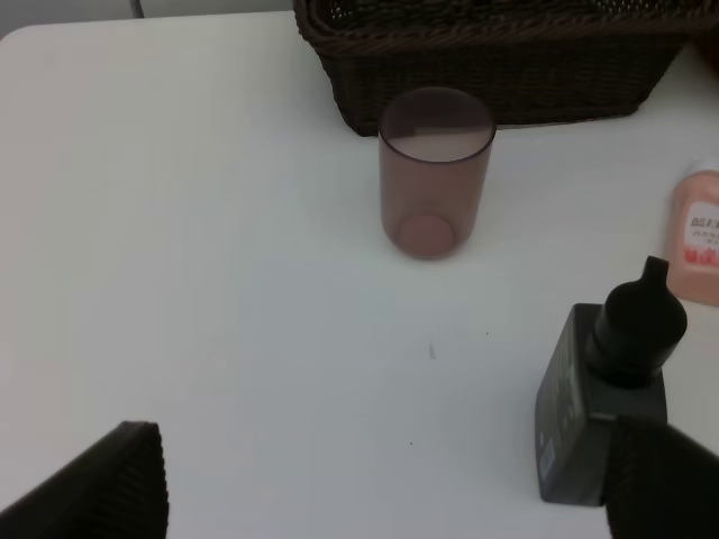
The spot at pixel x=235, y=142 and the spot at pixel x=218, y=426: distance (cm)?
=> 23.6
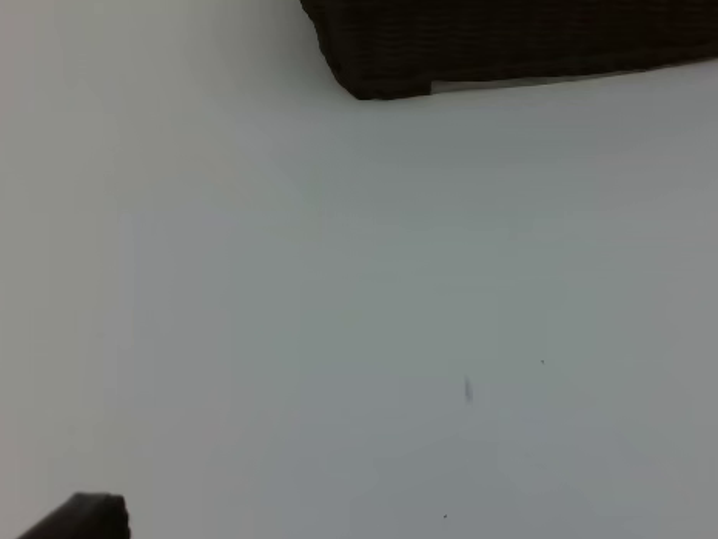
The spot at pixel x=256, y=311 and the spot at pixel x=712, y=97: distance (cm)?
=> 27.8
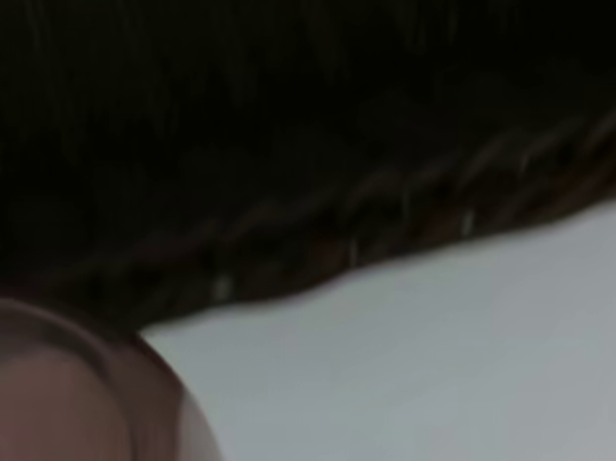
The spot at pixel x=300, y=339 and the spot at pixel x=292, y=460: distance (cm)?
=> 3.1
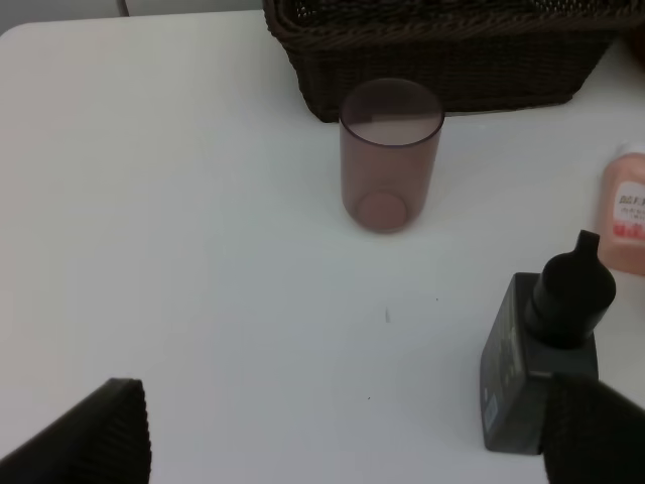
The spot at pixel x=116, y=335 and the spot at pixel x=602, y=126: distance (cm)?
=> 41.3
